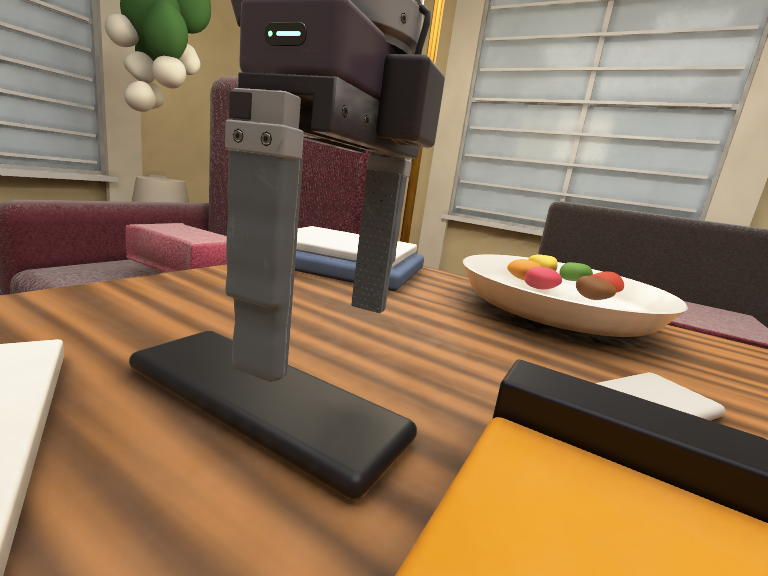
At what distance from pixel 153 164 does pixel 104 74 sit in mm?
584

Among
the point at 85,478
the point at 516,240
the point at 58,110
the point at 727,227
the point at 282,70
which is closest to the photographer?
the point at 282,70

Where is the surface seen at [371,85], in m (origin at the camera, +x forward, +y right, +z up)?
(0.173, -0.005, 0.088)

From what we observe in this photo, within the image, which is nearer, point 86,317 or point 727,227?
point 86,317

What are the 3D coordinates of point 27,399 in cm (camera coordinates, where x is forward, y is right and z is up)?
(21.4, -19.2, -6.0)

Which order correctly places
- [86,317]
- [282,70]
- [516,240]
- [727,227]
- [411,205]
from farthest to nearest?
[516,240] → [727,227] → [411,205] → [86,317] → [282,70]

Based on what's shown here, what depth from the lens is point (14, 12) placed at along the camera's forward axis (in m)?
1.936

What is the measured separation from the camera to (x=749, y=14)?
6.814 feet

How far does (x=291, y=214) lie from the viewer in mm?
159

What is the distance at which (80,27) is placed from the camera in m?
2.166

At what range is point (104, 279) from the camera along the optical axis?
135.2 centimetres

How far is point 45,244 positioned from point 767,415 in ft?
6.124

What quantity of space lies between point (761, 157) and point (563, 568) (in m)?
2.880

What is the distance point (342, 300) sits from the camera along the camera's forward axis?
0.500 metres

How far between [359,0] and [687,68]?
2.861 metres

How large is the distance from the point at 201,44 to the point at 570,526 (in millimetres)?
3469

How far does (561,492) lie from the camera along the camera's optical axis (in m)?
0.161

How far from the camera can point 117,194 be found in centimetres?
246.9

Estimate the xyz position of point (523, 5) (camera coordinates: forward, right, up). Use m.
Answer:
(2.547, 0.895, 1.813)

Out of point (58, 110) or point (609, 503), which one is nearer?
point (609, 503)

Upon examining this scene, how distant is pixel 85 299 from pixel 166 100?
2.865 meters

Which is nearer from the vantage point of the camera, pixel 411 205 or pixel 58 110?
pixel 411 205

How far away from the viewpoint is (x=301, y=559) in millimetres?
163
